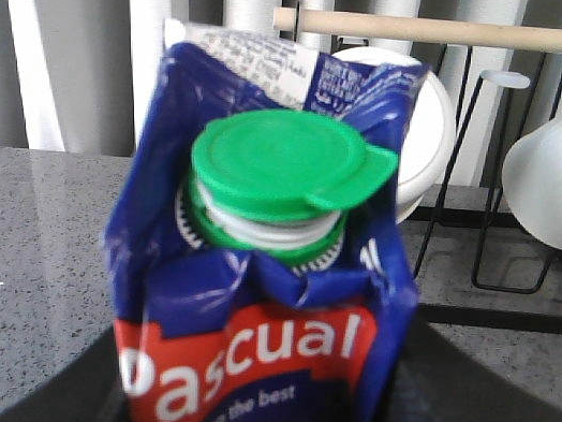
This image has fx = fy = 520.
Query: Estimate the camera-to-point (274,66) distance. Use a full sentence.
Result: From where the picture was taken, point (274,66) is about 9.7 cm away.
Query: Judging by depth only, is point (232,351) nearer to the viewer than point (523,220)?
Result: yes
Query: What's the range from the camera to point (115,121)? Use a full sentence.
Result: Along the camera's viewing axis, point (115,121) is 51.6 cm out.
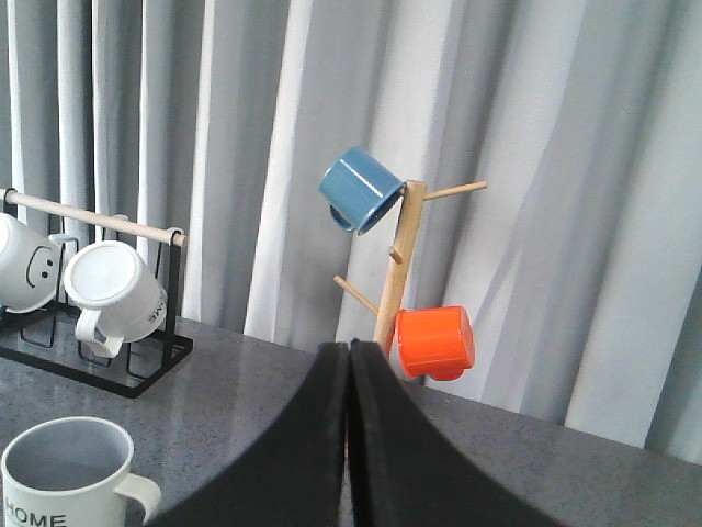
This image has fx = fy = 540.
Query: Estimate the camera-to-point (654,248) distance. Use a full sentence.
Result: From where the picture was taken, point (654,248) is about 60.4 cm away.
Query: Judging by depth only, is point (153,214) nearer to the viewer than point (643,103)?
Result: no
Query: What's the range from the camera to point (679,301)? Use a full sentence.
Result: Along the camera's viewing axis, point (679,301) is 60.3 cm out.
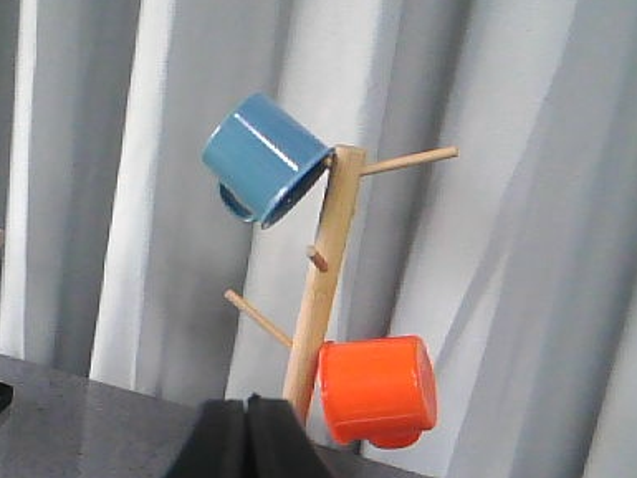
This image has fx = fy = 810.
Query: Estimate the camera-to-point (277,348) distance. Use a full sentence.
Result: From where the picture was taken, point (277,348) is about 73.5 cm away.
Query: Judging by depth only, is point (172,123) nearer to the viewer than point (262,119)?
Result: no
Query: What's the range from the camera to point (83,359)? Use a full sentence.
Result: Along the camera's viewing axis, point (83,359) is 79.1 cm out.
